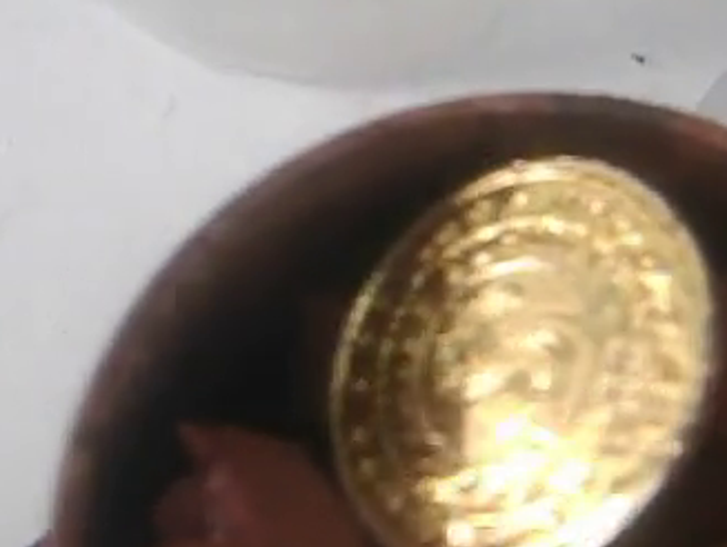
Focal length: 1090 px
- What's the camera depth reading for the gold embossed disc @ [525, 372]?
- roughly 7.7 cm
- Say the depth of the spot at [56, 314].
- roughly 17.2 cm
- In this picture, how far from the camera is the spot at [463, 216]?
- roughly 8.2 cm
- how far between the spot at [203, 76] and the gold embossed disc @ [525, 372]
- roughly 13.4 cm
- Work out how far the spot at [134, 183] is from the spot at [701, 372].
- roughly 13.0 cm
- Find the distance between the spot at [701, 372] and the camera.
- roughly 7.3 cm
